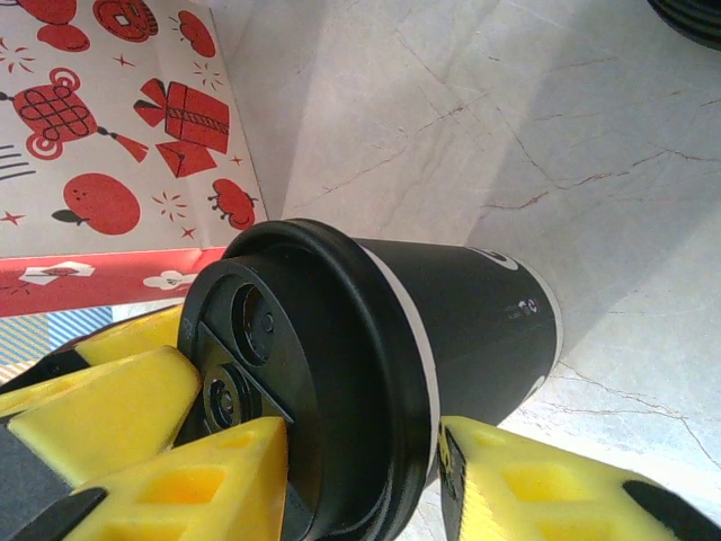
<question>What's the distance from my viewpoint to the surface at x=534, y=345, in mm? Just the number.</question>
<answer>149</answer>
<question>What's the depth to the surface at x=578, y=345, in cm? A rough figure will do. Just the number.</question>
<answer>17</answer>
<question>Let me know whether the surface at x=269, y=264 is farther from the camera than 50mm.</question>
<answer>yes</answer>
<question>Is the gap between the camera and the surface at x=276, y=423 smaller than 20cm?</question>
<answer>yes</answer>
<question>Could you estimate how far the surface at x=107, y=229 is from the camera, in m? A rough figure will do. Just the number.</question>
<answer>0.24</answer>
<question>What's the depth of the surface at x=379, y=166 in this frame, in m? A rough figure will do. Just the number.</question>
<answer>0.23</answer>
